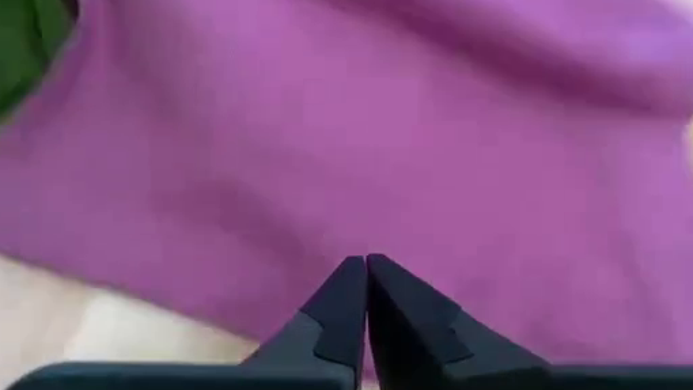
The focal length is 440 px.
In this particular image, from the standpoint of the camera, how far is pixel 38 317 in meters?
0.102

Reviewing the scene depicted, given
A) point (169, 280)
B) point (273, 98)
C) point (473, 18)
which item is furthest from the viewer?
point (473, 18)

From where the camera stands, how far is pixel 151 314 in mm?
108

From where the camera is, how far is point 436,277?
5.07 inches

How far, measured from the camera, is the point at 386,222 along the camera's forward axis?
131 mm

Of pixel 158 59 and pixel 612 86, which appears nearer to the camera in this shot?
pixel 158 59

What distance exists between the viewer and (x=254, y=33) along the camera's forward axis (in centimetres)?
13.6

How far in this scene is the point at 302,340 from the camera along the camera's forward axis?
0.207ft

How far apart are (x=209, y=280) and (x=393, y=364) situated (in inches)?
2.21

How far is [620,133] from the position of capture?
0.161 m

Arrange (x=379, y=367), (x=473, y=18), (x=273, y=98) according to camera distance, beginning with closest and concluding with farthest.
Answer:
1. (x=379, y=367)
2. (x=273, y=98)
3. (x=473, y=18)

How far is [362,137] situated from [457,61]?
0.049 meters

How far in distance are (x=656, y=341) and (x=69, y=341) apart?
0.536ft

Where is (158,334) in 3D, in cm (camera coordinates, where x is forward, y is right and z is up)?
(10.7, -4.7, -3.5)

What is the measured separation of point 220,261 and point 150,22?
2.86 inches

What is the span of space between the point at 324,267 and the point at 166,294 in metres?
0.041

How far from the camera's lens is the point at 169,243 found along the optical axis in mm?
114

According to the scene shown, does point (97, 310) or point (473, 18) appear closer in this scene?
point (97, 310)

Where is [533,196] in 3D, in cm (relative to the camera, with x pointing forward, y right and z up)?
(14.6, 6.1, -0.1)

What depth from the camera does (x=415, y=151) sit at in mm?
142

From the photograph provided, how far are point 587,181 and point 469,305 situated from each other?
2.50 inches

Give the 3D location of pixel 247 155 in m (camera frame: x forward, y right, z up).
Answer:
(0.124, -0.028, 0.011)

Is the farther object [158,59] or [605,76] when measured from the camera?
[605,76]
